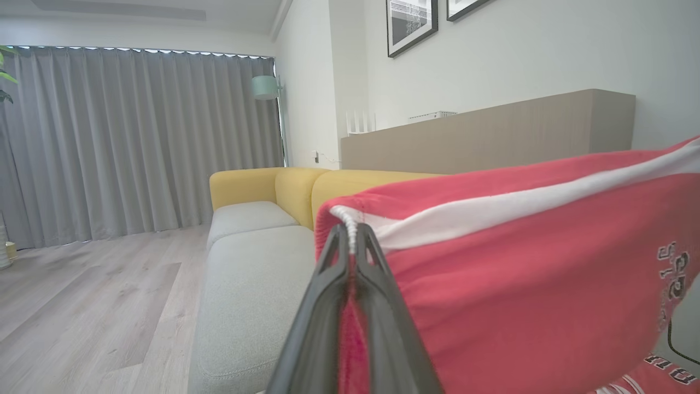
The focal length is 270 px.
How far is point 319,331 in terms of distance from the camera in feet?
0.206

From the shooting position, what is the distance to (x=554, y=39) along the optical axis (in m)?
0.865

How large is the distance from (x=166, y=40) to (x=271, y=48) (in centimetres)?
120.2

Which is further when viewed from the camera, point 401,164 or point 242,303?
point 401,164

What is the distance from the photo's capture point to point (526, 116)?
0.747 meters

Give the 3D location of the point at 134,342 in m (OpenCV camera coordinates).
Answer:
(-0.967, 0.605, 1.160)

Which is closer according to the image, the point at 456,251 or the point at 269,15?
the point at 456,251

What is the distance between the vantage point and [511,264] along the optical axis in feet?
0.407

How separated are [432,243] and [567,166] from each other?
91 mm

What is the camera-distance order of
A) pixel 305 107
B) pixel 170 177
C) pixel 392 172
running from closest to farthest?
pixel 392 172 < pixel 305 107 < pixel 170 177

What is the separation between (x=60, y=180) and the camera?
2.784m

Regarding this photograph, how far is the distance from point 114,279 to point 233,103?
95.42 inches

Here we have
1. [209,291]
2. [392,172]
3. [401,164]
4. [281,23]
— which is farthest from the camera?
[281,23]

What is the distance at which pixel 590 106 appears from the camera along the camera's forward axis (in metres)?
0.604

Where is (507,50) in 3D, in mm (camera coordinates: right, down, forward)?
(616, -619, 1023)

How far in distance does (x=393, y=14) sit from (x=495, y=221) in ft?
6.197

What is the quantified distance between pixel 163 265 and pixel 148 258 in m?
0.342

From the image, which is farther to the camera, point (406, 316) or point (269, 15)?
point (269, 15)

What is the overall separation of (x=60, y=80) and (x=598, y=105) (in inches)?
170.42

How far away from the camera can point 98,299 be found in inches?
61.57

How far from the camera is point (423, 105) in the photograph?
1.499m

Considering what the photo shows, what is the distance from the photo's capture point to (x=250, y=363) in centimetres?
56.7

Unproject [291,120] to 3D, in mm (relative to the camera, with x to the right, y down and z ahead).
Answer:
(-684, -1024, 3114)
